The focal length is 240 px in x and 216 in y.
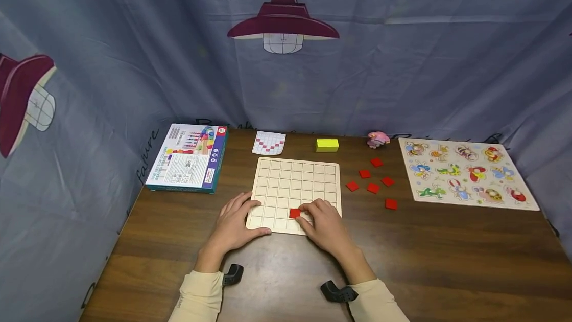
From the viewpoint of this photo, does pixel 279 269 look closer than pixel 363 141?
Yes

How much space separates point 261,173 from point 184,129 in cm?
26.9

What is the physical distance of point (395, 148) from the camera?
2.358ft

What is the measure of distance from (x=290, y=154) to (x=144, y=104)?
41.8 centimetres

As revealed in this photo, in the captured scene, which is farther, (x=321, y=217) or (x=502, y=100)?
(x=502, y=100)

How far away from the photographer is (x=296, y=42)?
464 mm

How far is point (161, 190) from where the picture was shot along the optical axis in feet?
1.975

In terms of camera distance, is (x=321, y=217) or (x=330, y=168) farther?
(x=330, y=168)

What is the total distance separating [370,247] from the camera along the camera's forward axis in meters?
0.556

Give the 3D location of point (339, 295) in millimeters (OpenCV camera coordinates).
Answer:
(102, 284, 466)

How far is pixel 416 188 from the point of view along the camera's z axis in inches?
25.25

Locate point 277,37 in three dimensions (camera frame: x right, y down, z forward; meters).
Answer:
(-0.016, -0.262, 0.457)

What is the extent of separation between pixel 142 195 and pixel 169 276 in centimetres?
23.4

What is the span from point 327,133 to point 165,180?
1.562ft

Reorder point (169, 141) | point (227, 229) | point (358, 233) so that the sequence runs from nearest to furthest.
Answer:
point (227, 229)
point (358, 233)
point (169, 141)

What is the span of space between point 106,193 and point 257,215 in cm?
32.5

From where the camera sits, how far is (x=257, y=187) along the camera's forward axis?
2.038ft

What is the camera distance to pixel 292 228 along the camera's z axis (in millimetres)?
569

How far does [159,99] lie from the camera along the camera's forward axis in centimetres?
63.1

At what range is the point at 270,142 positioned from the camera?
716 millimetres

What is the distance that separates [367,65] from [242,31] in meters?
0.264

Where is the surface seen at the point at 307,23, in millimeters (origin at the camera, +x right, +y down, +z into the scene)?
(38, -274, 434)

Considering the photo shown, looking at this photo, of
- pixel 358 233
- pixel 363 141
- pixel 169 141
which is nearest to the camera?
pixel 358 233
